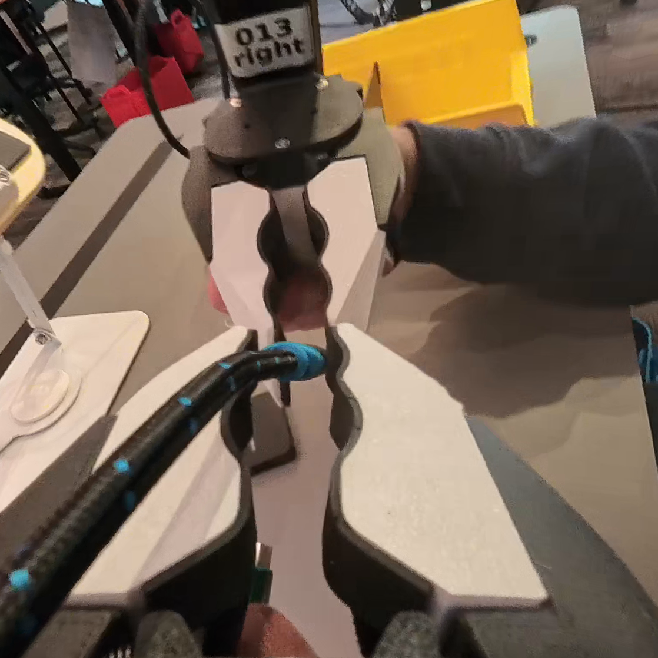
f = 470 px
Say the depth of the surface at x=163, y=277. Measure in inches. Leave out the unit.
21.0
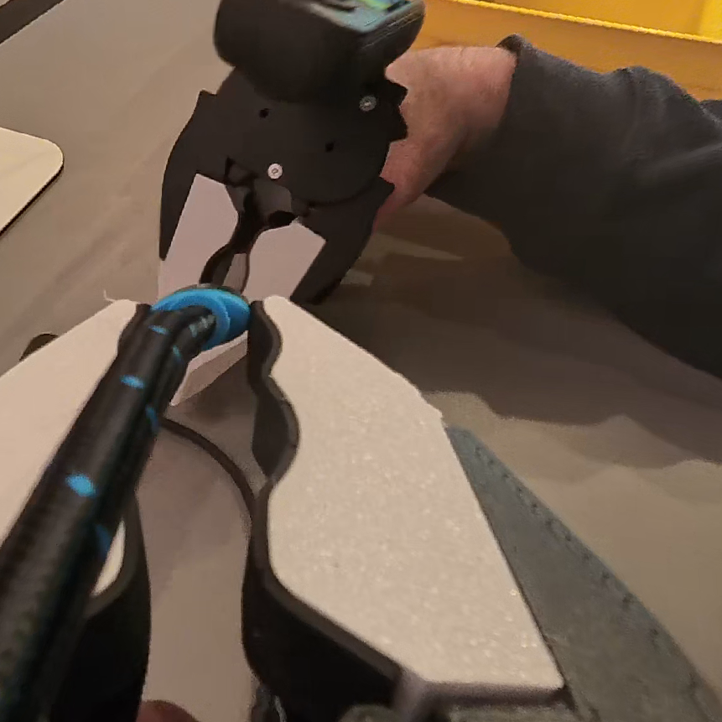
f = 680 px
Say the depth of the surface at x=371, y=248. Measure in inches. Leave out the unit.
16.2
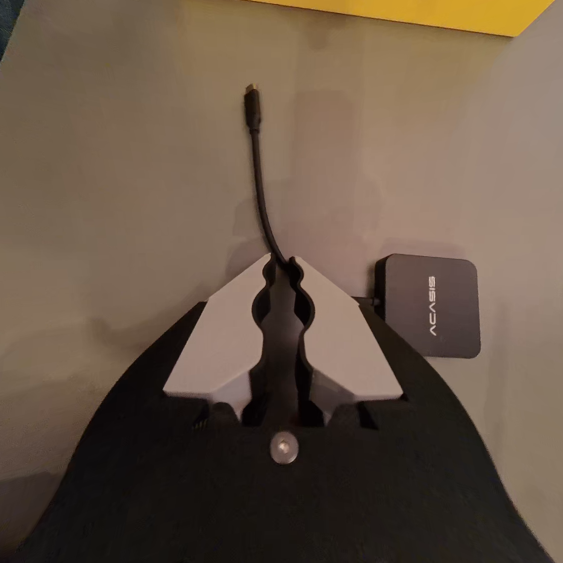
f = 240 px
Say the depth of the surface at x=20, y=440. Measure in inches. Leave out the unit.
5.1
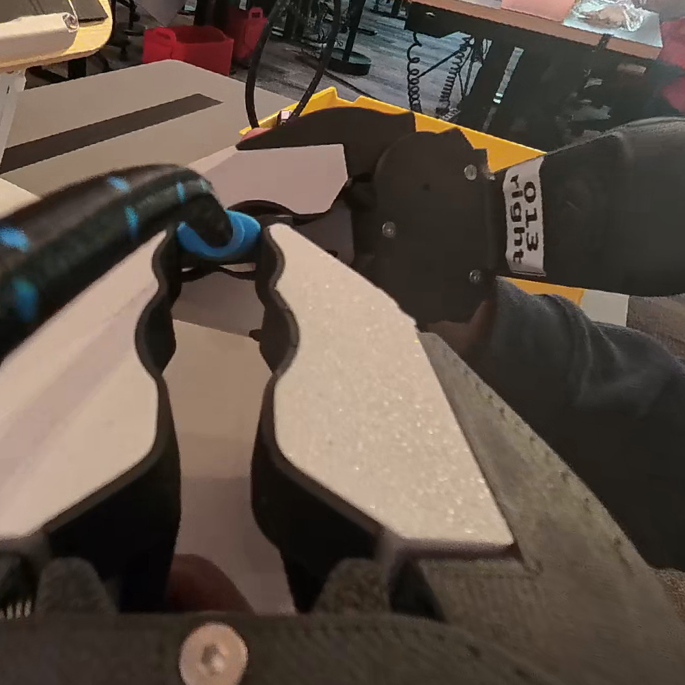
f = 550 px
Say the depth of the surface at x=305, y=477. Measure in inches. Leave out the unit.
2.8
